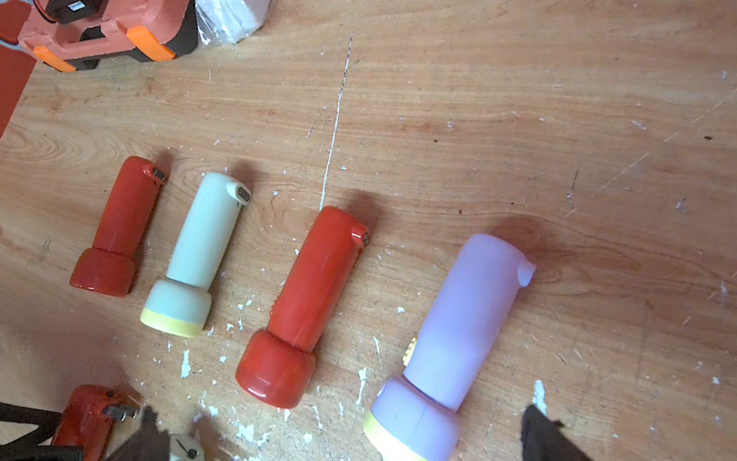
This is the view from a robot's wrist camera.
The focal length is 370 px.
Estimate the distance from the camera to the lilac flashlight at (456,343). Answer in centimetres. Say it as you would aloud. twenty centimetres
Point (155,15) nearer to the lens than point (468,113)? nope
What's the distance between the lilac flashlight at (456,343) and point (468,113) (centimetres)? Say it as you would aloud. fifteen centimetres
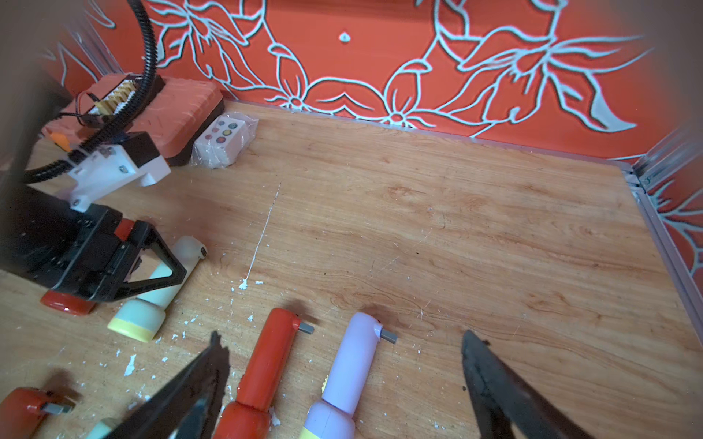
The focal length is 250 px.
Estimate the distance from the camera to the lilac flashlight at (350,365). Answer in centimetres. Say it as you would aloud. twenty-five centimetres
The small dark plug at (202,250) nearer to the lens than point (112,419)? nope
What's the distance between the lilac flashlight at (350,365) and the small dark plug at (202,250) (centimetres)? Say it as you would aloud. twenty-five centimetres
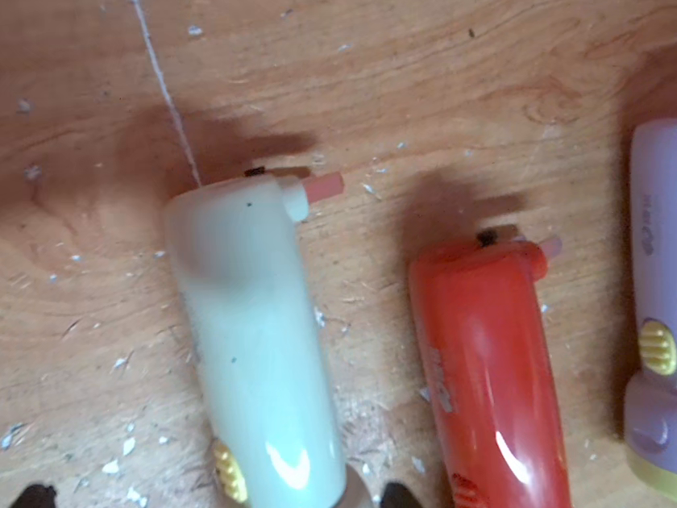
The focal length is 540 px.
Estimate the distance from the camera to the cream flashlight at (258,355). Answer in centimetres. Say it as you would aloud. fifteen centimetres
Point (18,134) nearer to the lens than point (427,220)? yep
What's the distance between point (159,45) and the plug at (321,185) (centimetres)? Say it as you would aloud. six centimetres
